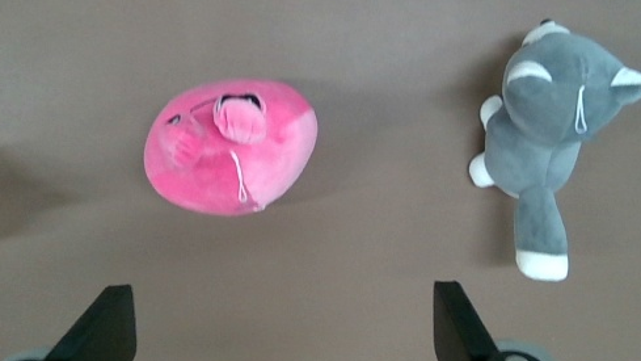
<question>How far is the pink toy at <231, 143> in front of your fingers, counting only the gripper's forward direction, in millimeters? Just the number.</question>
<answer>318</answer>
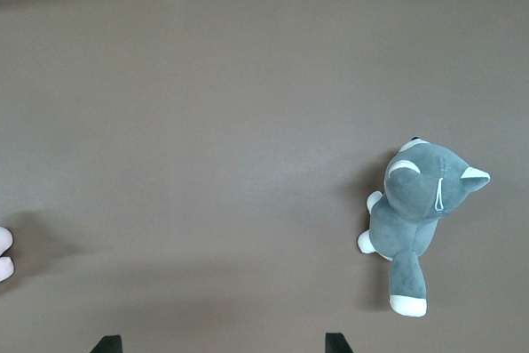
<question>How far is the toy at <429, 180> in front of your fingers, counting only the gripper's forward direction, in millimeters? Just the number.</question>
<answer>318</answer>
